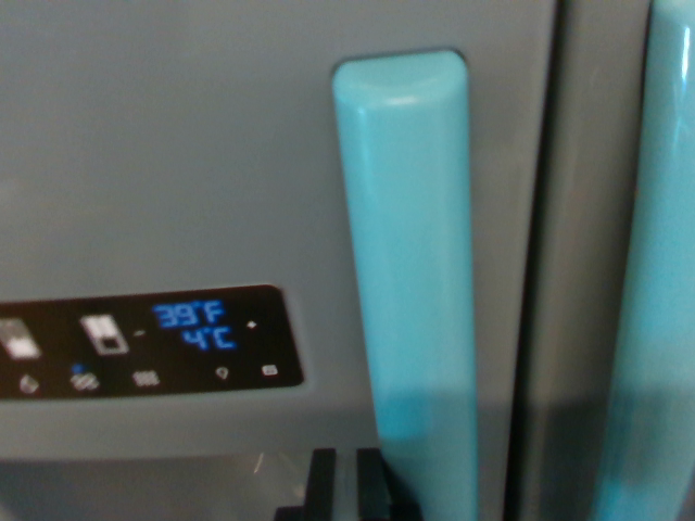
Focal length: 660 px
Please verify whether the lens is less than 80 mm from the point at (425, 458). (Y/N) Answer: N.
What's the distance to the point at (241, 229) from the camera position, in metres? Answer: 0.139 m.
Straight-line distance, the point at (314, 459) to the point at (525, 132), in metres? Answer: 0.080 m.
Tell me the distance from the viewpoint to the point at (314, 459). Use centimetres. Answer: 14.3 cm.
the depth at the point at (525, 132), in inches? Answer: 4.8 in.
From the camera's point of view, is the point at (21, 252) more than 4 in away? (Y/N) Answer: Y.
